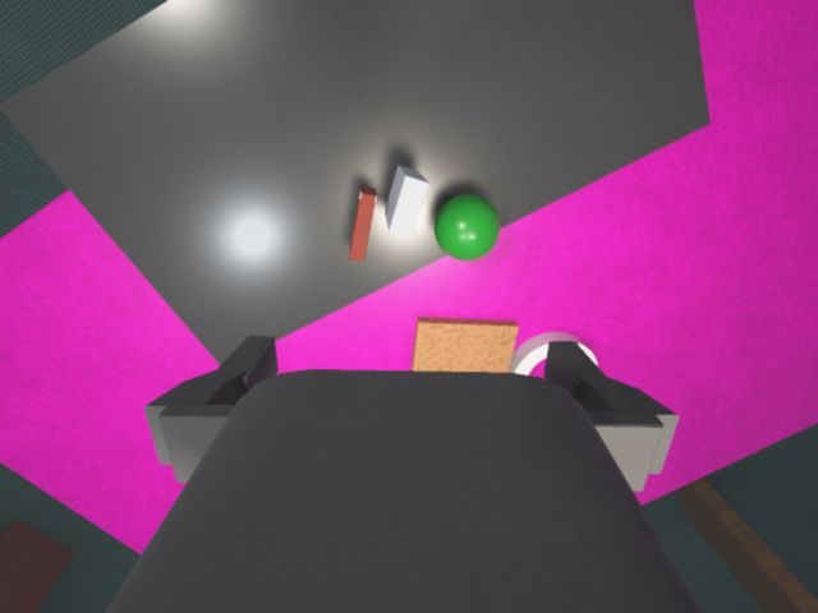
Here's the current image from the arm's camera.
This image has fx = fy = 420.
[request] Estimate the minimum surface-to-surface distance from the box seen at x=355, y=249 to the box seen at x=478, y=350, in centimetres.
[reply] 10
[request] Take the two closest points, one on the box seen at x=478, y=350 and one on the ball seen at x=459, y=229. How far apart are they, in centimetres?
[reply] 9
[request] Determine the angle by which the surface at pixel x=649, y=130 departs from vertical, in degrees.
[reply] 90
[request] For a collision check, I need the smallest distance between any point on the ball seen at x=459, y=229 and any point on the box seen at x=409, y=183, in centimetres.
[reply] 3
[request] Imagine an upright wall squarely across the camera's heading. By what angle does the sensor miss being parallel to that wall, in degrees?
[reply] 64
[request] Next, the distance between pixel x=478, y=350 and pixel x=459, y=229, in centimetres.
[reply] 18
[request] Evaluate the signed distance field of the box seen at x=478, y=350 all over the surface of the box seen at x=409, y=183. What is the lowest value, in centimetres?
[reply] 12
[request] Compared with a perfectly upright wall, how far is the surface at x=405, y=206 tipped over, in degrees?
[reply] 89
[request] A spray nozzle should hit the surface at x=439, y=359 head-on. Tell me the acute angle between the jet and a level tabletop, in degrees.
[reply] 90
